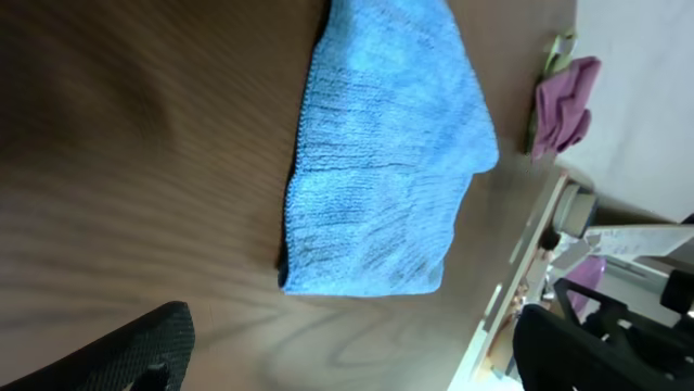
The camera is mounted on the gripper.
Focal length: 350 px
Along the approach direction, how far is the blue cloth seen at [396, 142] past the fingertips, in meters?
roughly 0.188 meters
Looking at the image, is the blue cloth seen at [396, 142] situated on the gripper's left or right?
right
